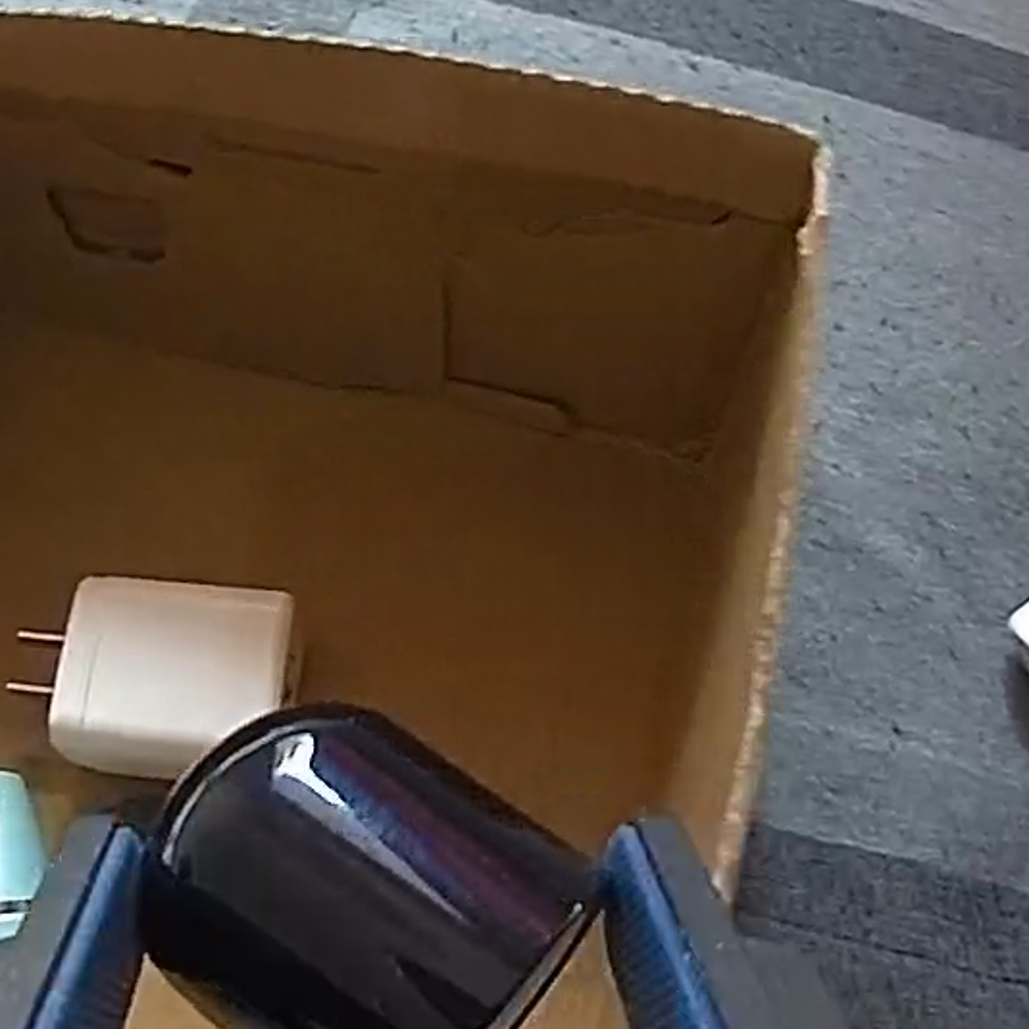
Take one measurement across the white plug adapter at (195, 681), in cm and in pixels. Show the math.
Physical size ≈ 5.2 cm
Edge pixels: (56, 671), (290, 689)
Size in pixels = √((290 - 56)² + (689 - 671)²) = 235 px
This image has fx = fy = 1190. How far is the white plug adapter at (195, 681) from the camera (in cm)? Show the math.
Depth = focal length · physical size / size in pixels = 1190 · 5.2 / 235 = 26.3 cm
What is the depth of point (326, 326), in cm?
29.0
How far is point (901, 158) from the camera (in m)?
0.345
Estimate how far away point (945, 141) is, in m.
0.349
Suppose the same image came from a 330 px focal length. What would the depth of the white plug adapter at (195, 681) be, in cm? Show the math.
Depth = focal length · physical size / size in pixels = 330 · 5.2 / 235 = 7.3 cm
